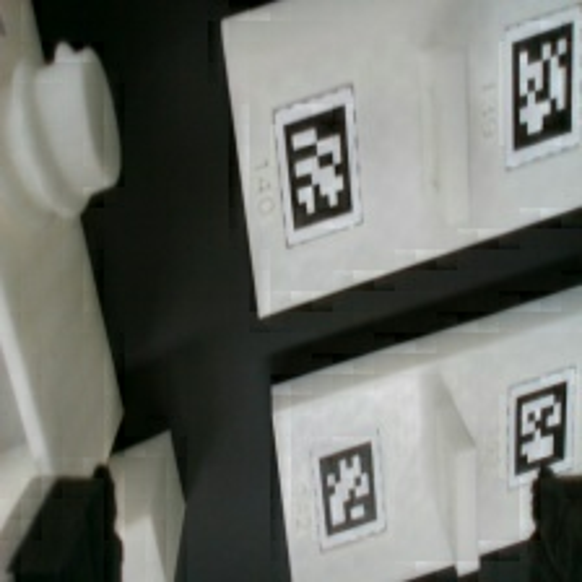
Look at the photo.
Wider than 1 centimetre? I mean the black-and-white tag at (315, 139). yes
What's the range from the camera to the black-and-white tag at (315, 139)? 13.1 centimetres or so.
